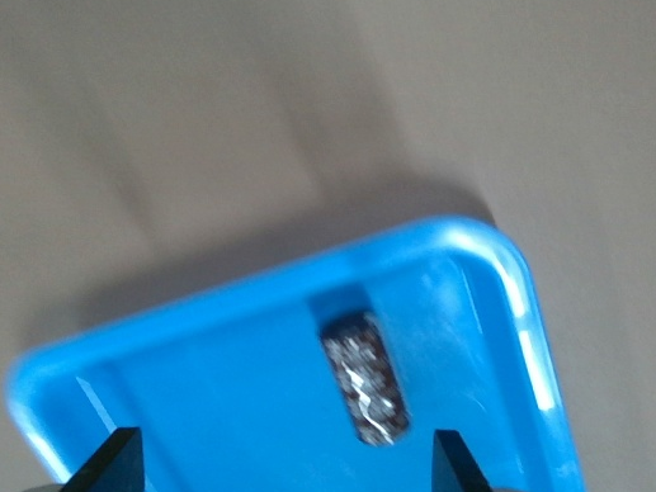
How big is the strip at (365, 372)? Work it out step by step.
Real size ≈ 6.7 cm
Edge pixels: (342, 313), (393, 443)
Size in the image = √((393 − 342)² + (443 − 313)²) = 140 px
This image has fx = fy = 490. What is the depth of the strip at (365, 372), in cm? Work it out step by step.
Distance from the camera = focal length × real size ÷ size in the image = 490 × 6.7 ÷ 140 = 23.4 cm
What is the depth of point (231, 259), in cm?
24.2
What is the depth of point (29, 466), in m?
0.30
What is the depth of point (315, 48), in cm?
20.5
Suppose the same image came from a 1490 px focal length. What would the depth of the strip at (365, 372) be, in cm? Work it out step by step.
Distance from the camera = focal length × real size ÷ size in the image = 1490 × 6.7 ÷ 140 = 71.3 cm
